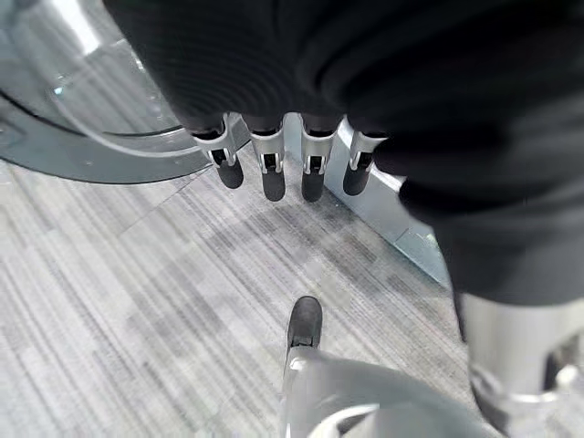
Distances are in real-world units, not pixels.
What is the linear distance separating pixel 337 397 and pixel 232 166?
0.161 metres

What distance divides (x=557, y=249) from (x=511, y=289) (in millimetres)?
16

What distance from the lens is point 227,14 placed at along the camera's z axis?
0.050 metres

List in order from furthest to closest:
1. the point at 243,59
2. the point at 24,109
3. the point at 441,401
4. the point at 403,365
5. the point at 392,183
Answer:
the point at 403,365 > the point at 392,183 > the point at 24,109 > the point at 441,401 > the point at 243,59

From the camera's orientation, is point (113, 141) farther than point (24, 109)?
Yes

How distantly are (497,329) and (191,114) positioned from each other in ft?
0.365

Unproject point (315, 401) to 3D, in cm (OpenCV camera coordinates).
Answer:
(1.1, 11.7, 20.0)

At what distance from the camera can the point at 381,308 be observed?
0.584 meters

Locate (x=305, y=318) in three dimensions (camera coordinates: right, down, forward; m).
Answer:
(0.012, 0.166, 0.572)

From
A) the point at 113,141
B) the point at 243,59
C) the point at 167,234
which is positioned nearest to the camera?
the point at 243,59

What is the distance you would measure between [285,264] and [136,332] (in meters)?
0.331

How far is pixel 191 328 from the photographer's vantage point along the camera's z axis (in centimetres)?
58.2

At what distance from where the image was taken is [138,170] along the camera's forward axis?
415 millimetres

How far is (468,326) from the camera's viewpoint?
3.59 inches

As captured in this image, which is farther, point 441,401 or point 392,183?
point 392,183

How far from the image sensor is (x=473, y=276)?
76mm

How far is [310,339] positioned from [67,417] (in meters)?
0.483

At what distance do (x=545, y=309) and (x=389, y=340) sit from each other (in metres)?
0.538

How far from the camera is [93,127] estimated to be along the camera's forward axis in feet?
1.117

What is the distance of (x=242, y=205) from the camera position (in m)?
0.661

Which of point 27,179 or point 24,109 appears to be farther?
point 27,179

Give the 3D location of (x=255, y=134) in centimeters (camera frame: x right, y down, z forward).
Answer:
(-1.9, -4.6, 12.9)

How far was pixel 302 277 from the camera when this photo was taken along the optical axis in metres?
0.608
